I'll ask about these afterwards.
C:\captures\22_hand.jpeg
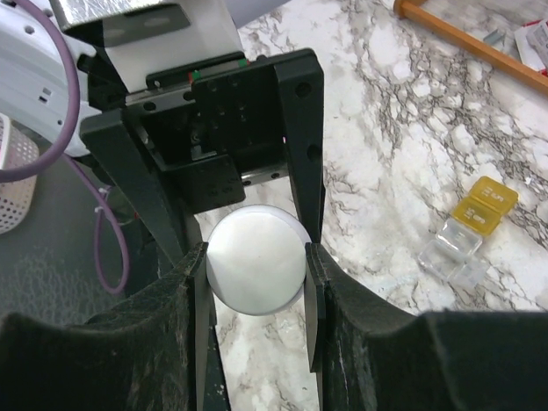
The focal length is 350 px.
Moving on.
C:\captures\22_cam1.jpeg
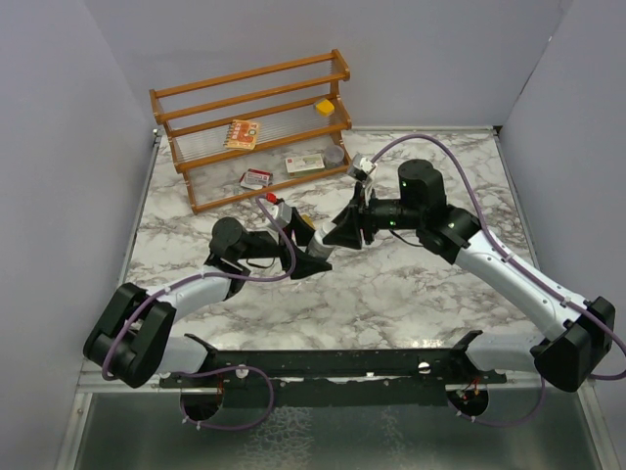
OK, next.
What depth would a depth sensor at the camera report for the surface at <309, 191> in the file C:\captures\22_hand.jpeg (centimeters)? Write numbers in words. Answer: Eighteen centimetres.
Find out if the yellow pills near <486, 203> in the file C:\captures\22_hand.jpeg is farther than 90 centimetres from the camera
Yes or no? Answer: No.
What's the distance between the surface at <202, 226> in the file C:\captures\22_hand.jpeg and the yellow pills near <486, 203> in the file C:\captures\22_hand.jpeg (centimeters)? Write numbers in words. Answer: Thirty-five centimetres.
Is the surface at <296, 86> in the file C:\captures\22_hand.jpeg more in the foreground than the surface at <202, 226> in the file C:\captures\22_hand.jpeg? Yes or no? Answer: Yes.
